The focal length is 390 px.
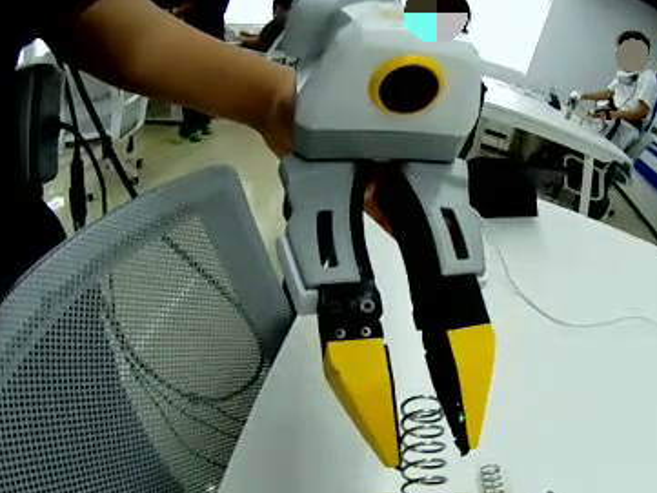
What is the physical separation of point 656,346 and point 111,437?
0.628 meters

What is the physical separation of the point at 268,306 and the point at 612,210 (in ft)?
12.997

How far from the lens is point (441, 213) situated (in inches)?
6.24

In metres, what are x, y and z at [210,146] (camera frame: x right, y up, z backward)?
(-1.006, 0.842, -3.025)

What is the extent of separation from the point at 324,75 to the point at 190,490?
1.013 ft

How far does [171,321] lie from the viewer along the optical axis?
28.6 cm

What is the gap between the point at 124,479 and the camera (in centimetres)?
21.6

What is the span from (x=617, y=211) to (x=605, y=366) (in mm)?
3781

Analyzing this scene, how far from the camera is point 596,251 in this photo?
1.882 ft

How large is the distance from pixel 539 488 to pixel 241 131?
354.1 cm

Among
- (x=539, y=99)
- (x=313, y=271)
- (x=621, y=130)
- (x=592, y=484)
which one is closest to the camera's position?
(x=313, y=271)

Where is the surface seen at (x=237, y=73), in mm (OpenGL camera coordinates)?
(-67, 118, -239)

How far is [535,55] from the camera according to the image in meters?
3.606

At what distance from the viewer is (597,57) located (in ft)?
10.732

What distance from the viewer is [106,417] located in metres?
0.222

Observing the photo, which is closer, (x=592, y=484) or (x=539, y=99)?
(x=592, y=484)

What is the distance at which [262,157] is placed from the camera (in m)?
2.866

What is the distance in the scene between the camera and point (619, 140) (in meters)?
2.006

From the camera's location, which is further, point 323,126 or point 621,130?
point 621,130

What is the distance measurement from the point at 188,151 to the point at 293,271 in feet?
10.099

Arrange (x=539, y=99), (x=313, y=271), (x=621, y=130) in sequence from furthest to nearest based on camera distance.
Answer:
(x=539, y=99) > (x=621, y=130) > (x=313, y=271)

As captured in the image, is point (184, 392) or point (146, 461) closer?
point (146, 461)

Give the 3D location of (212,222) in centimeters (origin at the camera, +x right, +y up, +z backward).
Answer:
(-9.9, 2.2, -31.6)
